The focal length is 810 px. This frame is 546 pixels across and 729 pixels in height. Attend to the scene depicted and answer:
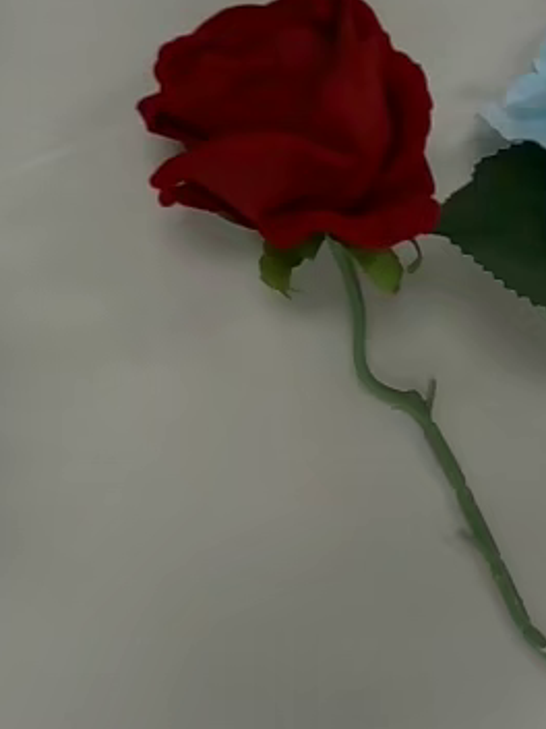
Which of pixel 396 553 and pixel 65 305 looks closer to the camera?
pixel 65 305

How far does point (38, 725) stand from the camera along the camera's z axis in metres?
0.28

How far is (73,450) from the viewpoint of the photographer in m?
0.27

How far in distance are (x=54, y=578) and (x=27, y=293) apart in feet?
0.32

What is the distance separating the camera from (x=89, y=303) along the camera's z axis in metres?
0.27

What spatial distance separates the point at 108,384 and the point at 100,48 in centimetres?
10.7

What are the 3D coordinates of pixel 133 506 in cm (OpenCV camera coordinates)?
(-4.7, 4.8, 27.8)

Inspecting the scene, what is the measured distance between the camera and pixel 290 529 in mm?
292

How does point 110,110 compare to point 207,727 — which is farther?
point 207,727

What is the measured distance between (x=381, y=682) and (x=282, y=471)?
9.5cm

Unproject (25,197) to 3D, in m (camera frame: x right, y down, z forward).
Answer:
(-0.077, -0.052, 0.258)

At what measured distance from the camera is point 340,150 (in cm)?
21.8

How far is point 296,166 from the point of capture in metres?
0.22

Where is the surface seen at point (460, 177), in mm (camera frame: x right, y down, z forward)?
(67, -67, 288)

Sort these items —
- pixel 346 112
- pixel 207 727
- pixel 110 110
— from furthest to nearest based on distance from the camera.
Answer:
1. pixel 207 727
2. pixel 110 110
3. pixel 346 112

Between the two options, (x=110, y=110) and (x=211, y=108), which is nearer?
(x=211, y=108)

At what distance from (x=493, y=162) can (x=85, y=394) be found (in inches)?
6.11

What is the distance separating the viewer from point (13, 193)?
10.12 inches

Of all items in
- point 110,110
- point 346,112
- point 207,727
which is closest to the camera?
point 346,112

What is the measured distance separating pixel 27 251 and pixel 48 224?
0.01 meters

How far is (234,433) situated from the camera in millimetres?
283

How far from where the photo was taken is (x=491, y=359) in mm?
300

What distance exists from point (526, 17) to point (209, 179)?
0.15 meters
